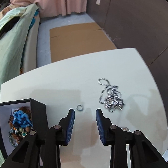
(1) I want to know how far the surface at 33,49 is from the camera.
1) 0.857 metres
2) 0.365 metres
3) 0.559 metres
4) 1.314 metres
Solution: 3
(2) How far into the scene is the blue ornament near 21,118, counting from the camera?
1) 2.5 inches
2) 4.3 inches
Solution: 2
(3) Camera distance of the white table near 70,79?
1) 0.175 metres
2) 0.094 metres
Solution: 1
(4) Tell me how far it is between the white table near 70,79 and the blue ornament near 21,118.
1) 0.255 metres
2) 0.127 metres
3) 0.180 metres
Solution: 2
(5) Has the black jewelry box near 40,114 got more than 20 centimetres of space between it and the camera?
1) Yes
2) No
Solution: 2
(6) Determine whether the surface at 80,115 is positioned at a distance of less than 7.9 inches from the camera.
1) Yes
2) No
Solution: 1
